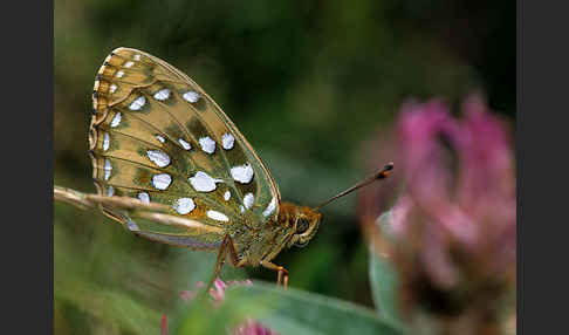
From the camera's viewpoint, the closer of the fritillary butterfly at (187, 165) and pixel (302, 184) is the fritillary butterfly at (187, 165).
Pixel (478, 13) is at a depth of 8.0 in.
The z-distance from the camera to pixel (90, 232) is 7.4 in.
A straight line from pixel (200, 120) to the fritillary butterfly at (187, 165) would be 0.3 in long.
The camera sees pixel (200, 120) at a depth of 6.7 in.
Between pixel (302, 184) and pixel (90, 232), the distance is 1.8 in.
